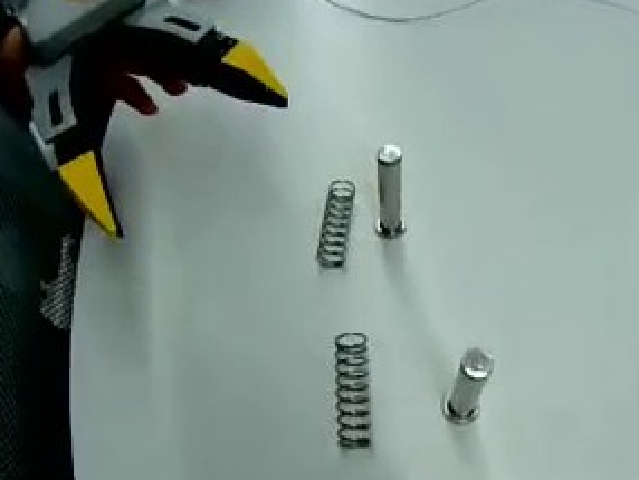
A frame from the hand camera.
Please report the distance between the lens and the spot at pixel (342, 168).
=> Close to 29.9 centimeters.
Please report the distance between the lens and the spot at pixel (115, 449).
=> Close to 21.4 centimeters.
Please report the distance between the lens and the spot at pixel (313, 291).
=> Close to 24.8 centimeters.
